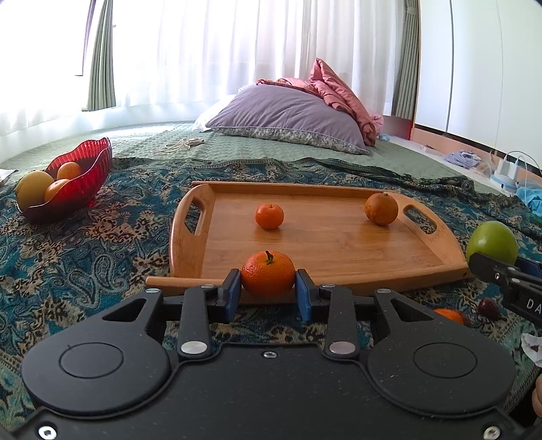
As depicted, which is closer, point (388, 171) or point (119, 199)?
point (119, 199)

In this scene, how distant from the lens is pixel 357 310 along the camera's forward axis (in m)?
0.092

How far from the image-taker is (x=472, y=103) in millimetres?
968

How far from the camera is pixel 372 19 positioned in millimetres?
1336

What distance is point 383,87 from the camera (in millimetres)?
1587

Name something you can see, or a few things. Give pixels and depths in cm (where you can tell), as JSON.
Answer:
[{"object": "wooden tray", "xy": [339, 244], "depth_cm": 30.2}, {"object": "purple pillow", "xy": [288, 118], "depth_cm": 96.7}, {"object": "patterned blanket", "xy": [95, 244], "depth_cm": 26.0}, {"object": "duller orange", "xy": [381, 208], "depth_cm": 33.7}, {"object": "red glass bowl", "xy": [80, 183]}, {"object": "small orange mandarin", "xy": [268, 273], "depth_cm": 13.9}]

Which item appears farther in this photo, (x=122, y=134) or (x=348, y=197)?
(x=122, y=134)

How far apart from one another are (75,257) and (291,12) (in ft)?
5.845

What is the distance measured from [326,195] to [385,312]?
37.1cm

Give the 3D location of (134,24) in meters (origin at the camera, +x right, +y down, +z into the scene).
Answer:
(-0.913, -1.280, 1.164)

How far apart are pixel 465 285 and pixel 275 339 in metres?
0.248

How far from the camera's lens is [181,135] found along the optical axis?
3.358 ft

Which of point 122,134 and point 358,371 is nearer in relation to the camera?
point 358,371

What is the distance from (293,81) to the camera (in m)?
1.240

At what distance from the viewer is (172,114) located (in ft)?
5.105

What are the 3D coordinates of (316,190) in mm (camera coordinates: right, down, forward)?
(81, -39, 433)

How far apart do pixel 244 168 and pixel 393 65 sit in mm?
1701

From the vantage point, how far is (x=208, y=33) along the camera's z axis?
4.315 feet
